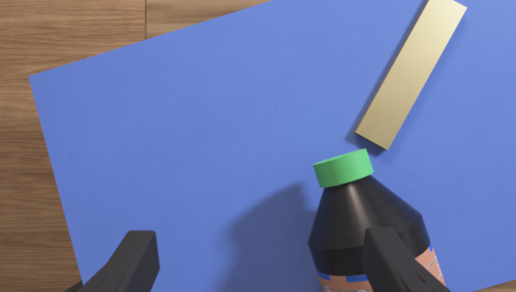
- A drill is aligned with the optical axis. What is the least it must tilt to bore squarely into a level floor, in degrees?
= 4
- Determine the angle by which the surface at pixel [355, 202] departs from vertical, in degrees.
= 55
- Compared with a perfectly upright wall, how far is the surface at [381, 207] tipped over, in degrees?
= 51
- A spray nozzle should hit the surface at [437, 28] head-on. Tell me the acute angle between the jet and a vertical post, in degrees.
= 0
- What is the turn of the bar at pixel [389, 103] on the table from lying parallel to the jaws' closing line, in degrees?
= 60
